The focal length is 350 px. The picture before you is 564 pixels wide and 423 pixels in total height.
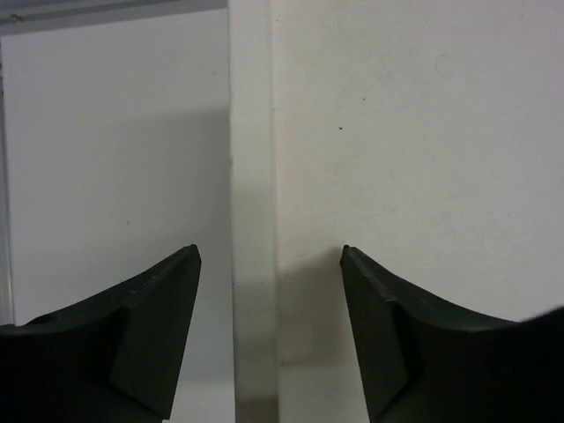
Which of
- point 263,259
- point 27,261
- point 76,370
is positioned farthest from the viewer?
point 27,261

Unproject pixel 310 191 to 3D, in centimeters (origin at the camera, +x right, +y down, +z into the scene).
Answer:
(1.1, -0.9, 15.4)

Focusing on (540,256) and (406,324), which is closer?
(406,324)

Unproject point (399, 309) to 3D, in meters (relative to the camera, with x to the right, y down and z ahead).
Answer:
(0.027, 0.023, 0.080)

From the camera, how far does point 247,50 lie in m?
0.155

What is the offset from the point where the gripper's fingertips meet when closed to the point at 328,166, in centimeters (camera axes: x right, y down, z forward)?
(2.6, -3.8, 0.5)

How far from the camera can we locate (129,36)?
41.5cm

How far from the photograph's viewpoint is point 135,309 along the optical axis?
8.7 centimetres

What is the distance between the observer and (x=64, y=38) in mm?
416

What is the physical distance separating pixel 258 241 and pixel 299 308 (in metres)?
0.035

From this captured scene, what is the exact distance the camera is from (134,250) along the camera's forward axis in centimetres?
39.1

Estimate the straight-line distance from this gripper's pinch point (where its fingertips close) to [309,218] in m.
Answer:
0.023

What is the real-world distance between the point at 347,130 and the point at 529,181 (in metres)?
0.085

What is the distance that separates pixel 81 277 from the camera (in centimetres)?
38.9

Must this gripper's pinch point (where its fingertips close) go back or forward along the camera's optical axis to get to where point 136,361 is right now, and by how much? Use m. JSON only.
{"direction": "back", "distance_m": 0.062}

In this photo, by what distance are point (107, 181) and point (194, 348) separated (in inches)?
8.45

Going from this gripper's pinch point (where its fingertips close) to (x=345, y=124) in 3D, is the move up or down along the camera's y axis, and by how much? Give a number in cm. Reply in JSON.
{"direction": "up", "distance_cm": 5.8}

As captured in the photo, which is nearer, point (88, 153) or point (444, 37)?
point (444, 37)

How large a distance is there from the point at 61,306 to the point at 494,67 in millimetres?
454

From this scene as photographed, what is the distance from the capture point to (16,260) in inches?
15.46

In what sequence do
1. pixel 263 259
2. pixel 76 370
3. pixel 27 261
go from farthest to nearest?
pixel 27 261, pixel 263 259, pixel 76 370

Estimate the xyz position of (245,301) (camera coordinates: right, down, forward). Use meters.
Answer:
(-0.017, 0.037, 0.143)

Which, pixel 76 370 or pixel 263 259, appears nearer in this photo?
pixel 76 370

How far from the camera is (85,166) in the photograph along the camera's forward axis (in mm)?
401

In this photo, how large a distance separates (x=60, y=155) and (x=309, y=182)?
0.375 m

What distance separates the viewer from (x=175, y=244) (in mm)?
392

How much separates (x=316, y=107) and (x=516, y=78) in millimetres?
95
